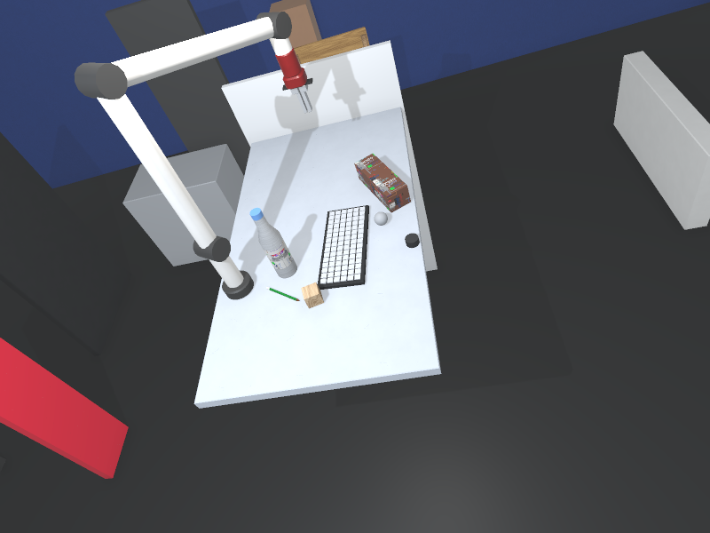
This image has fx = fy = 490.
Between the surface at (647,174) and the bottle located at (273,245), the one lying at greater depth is the surface at (647,174).
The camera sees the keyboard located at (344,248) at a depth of 1.38 m.
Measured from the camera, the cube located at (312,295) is 1.26 m away.
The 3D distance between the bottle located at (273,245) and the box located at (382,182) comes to 0.39 m.
